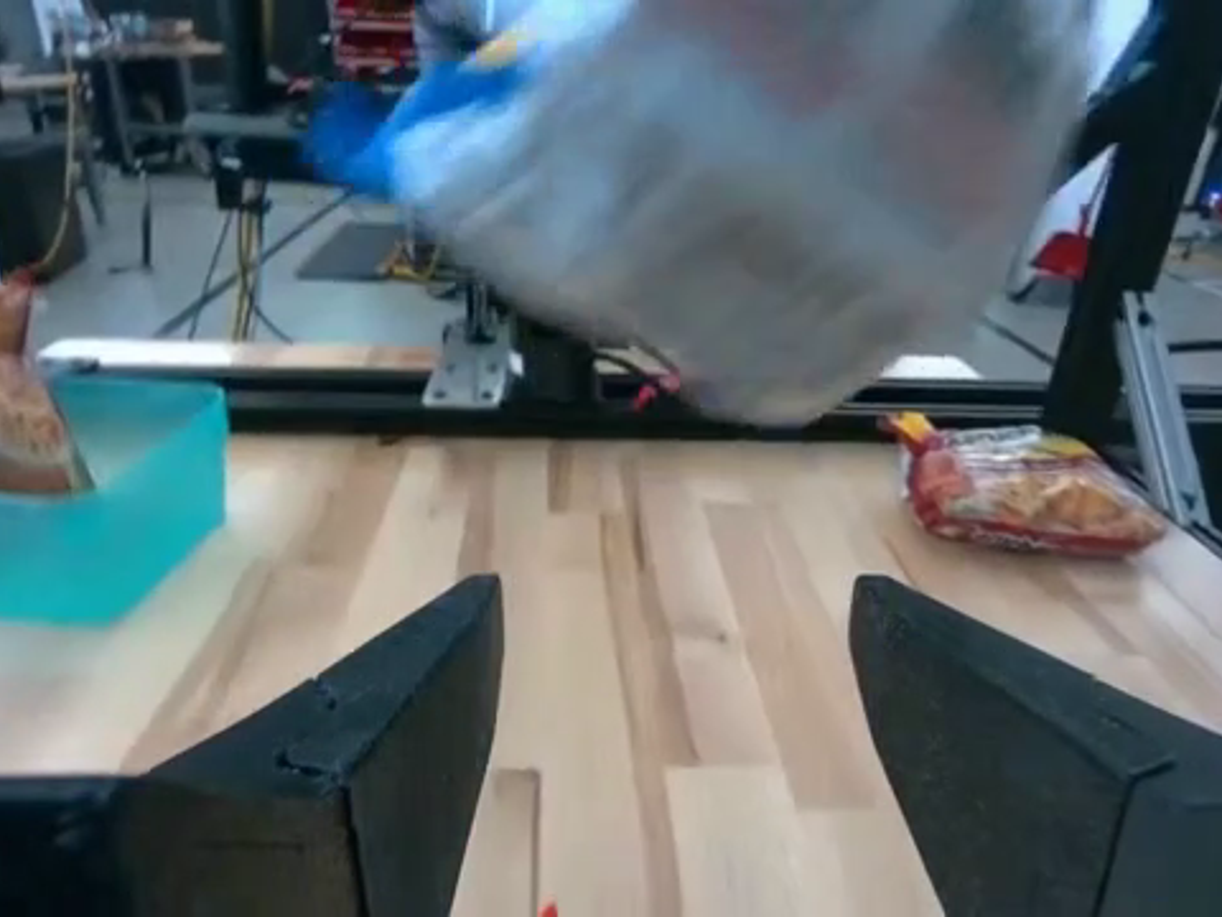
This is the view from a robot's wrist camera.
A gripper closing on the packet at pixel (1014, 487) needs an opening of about 0.12 metres.
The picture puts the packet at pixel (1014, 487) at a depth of 0.42 metres.
